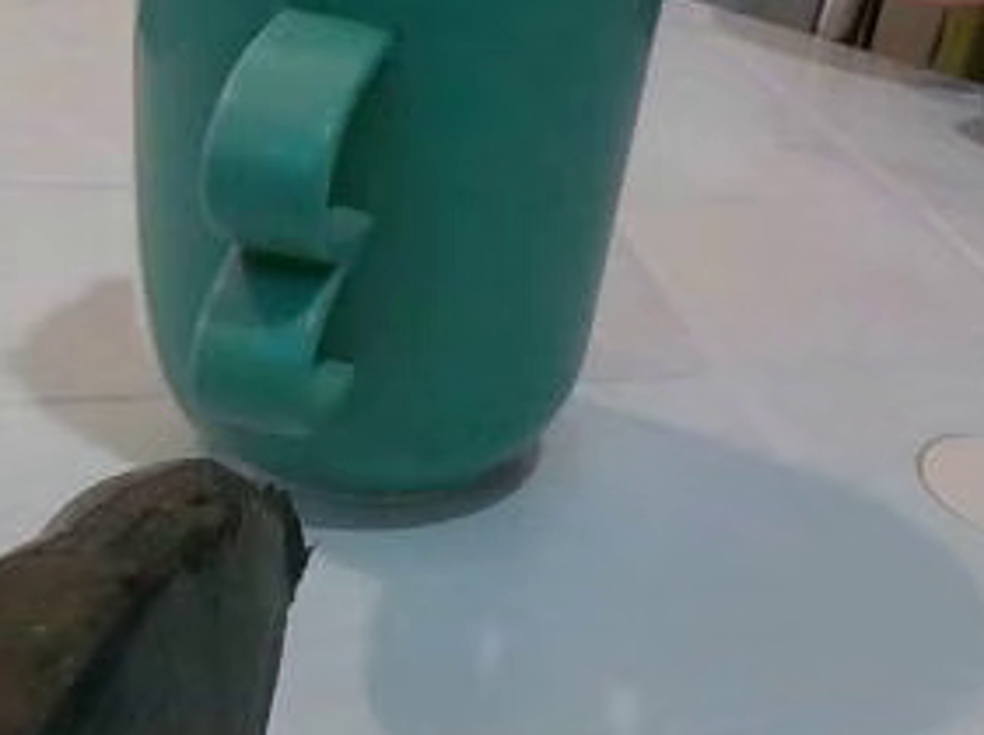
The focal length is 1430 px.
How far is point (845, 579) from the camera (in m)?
0.258
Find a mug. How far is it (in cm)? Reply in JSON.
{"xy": [397, 162], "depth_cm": 19.7}
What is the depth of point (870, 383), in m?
0.334
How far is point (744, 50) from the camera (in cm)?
59.8
